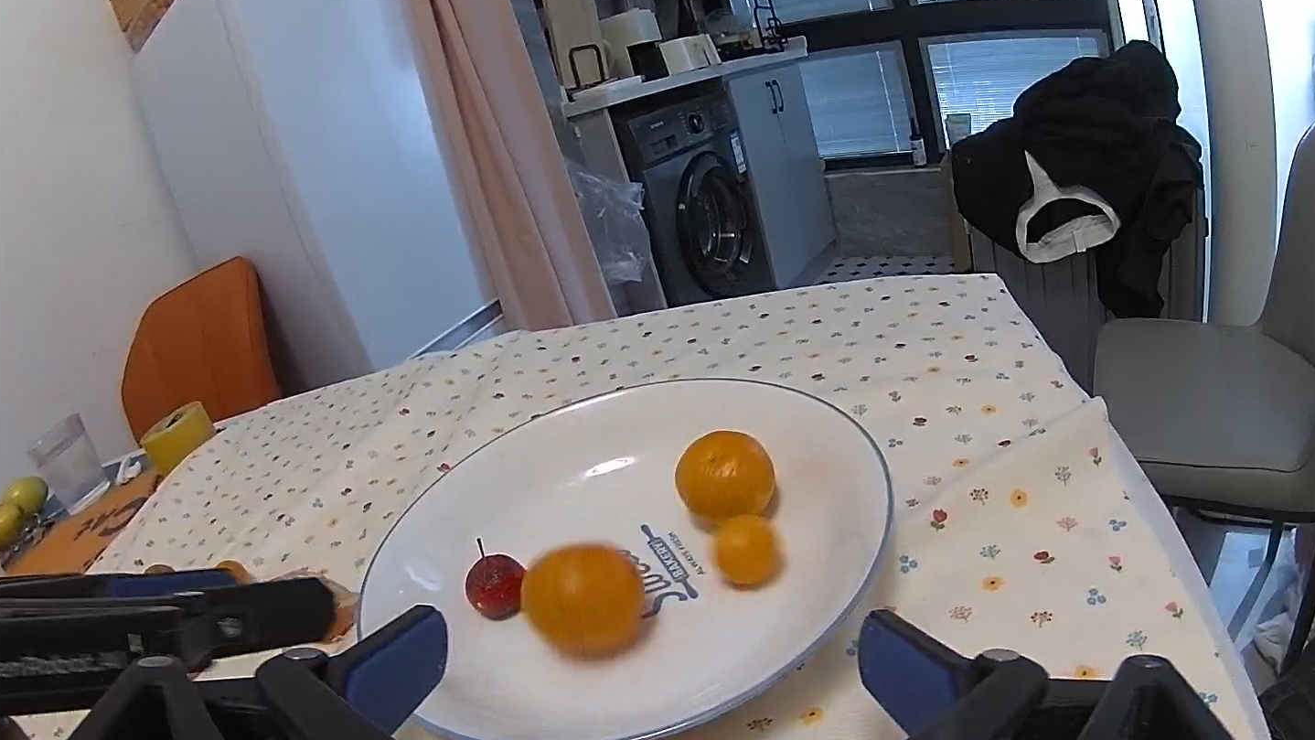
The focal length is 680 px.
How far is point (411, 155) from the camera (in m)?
1.08
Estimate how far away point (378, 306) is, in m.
1.07
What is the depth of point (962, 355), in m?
0.35
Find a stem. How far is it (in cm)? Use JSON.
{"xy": [480, 547], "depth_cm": 29.3}
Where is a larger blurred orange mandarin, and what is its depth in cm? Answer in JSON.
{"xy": [582, 598], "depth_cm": 22.1}
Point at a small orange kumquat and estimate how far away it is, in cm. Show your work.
Pixel: (746, 549)
Edge pixels: (740, 516), (754, 589)
Apparent size = √((754 - 740)² + (589 - 516)²) = 74 px
Real size ≈ 2.7 cm
Distance from the camera = focal length × real size / apparent size = 680 × 2.7 / 74 = 24.8 cm
